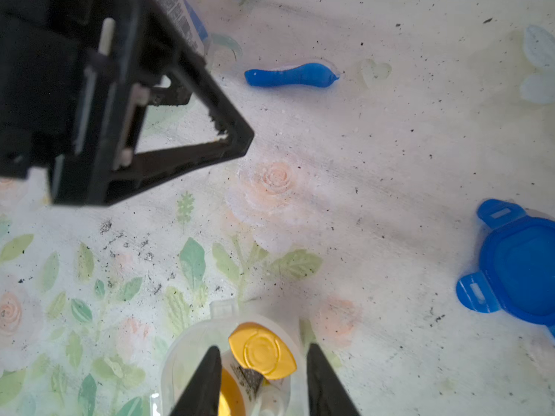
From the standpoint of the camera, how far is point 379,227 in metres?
0.26

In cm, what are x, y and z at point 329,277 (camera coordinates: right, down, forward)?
(5.1, 6.6, 26.0)

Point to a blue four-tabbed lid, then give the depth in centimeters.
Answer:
[537, 273], 23.5 centimeters

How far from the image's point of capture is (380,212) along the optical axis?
0.27 meters

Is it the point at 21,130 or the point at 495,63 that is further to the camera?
the point at 495,63

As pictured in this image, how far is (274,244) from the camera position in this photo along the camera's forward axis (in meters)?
0.27

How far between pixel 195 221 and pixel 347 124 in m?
0.20

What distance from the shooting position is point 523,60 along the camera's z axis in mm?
280

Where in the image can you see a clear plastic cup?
(178, 362)

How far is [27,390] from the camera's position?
10.60 inches

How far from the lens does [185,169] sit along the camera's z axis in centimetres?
11.6

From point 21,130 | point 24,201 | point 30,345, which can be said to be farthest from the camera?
point 24,201

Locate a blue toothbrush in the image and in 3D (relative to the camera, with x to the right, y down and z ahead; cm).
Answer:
[292,75], at (1.5, -14.1, 29.2)

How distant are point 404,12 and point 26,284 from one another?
551mm

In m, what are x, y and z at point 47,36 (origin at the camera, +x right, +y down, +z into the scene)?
(-0.066, -0.046, 0.068)

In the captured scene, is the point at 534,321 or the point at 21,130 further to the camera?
the point at 534,321

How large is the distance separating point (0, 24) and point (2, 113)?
0.83 inches

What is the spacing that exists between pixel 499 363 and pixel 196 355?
0.28 metres

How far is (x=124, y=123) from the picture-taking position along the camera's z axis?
7.8 cm

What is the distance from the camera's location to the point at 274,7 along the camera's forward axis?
327 mm
